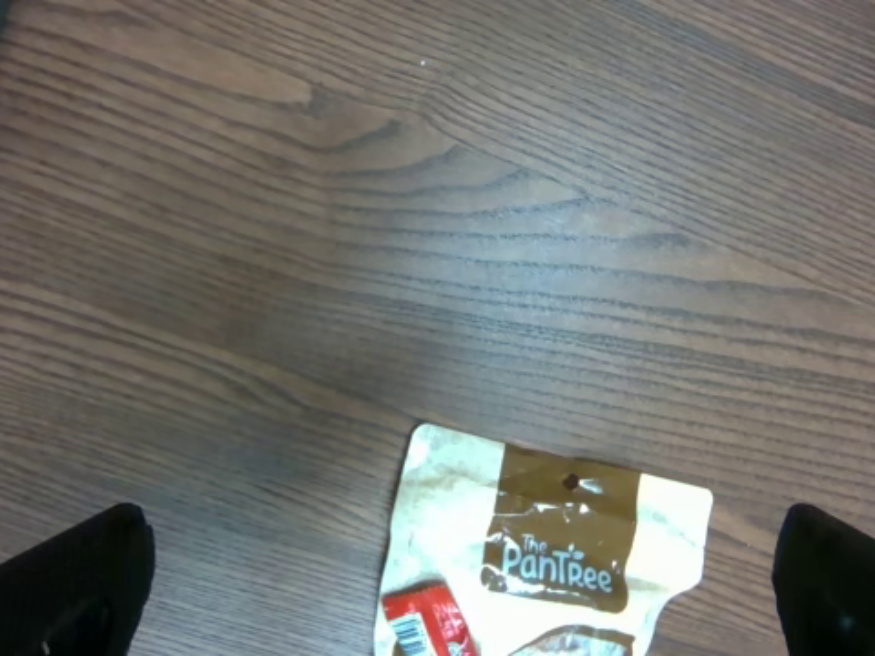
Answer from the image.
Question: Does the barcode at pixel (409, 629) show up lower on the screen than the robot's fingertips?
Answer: yes

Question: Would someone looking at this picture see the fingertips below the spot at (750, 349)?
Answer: yes

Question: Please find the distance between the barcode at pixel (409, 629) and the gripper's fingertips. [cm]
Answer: 19.8 cm

